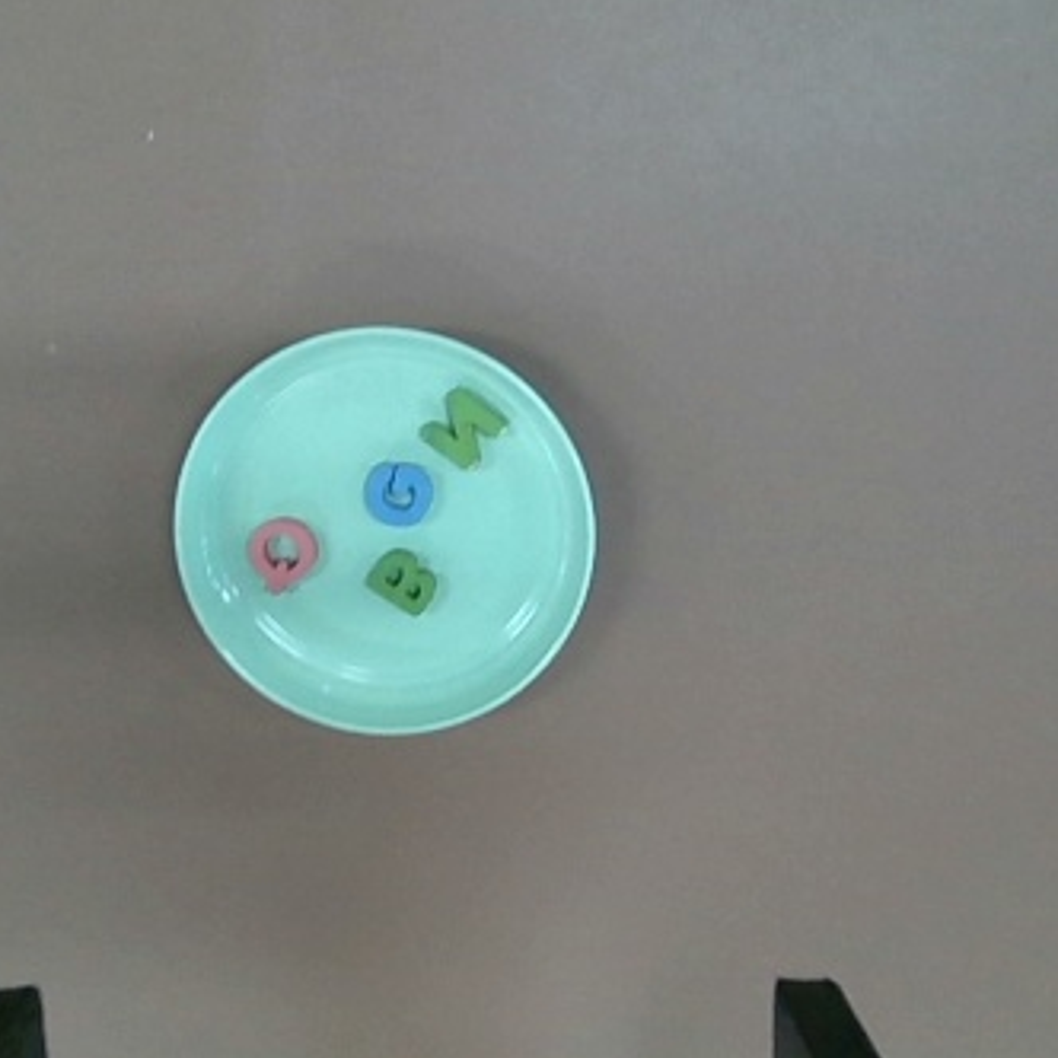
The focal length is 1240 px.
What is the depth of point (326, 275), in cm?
57.4
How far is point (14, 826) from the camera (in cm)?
66.2
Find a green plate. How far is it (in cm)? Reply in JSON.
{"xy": [409, 479], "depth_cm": 59.4}
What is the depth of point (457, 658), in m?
0.62
